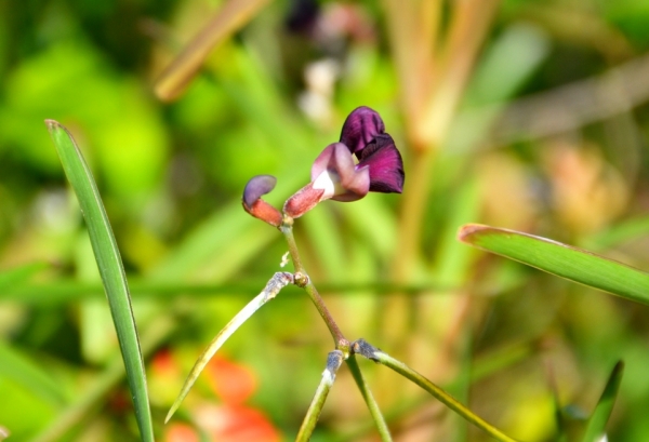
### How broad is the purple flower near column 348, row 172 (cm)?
1.1 centimetres

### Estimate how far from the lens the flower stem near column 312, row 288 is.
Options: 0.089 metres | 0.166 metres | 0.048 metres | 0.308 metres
0.166 metres

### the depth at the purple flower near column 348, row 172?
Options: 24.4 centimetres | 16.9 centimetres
16.9 centimetres

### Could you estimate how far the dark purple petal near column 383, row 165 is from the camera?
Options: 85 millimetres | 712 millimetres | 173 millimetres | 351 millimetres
173 millimetres

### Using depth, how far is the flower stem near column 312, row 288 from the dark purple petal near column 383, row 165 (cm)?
2.3 centimetres

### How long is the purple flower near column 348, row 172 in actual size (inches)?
0.8 inches

